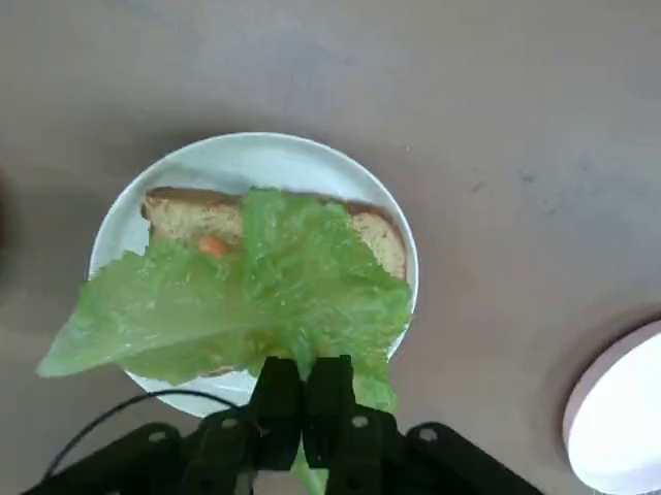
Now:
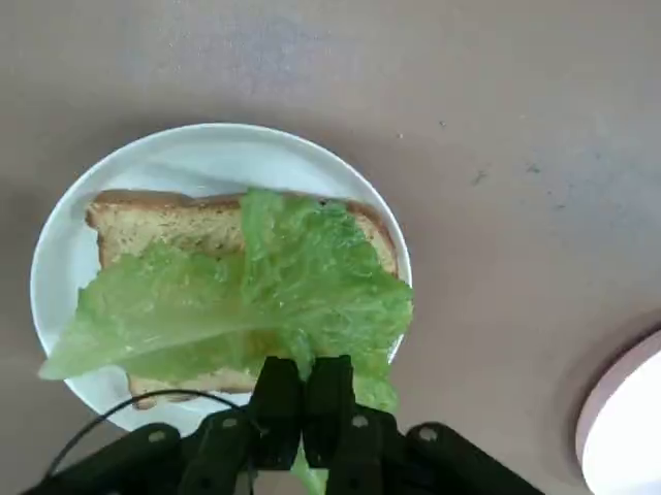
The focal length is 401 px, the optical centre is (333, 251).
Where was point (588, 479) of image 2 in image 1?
[573, 462]
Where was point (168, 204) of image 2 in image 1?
[210, 201]
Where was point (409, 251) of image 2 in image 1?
[417, 250]
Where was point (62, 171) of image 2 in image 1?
[120, 170]
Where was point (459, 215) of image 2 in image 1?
[460, 217]
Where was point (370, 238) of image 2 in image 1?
[382, 237]
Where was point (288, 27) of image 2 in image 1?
[319, 52]
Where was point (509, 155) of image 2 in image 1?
[506, 166]
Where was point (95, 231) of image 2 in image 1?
[148, 222]
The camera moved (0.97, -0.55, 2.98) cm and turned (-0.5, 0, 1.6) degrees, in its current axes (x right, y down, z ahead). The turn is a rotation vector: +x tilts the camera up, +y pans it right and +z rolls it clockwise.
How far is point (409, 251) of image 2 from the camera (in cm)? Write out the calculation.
In image 1: (417, 250)
Lens distortion: small
Corrected for the turn = (417, 250) rotated by (0.5, 0, -1.6) degrees = (417, 244)
Shift in x = 417 − 409 = 8 px, too small to triangulate
Depth ≈ 22.9 cm
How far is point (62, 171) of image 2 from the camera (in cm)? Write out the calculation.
In image 1: (120, 170)
Lens distortion: small
Corrected for the turn = (120, 170) rotated by (0.5, 0, -1.6) degrees = (117, 172)
Shift in x = 117 − 62 = 55 px
Pixels from centre = 117 − 333 = -216 px
Depth = (focal length × move right − pixels from centre × move ahead) ÷ shift = (401 × 0.97 − (-216) × 2.98) ÷ 55 = (388.97 − (-643.68)) ÷ 55 = 1032.65 ÷ 55 = 18.8 cm
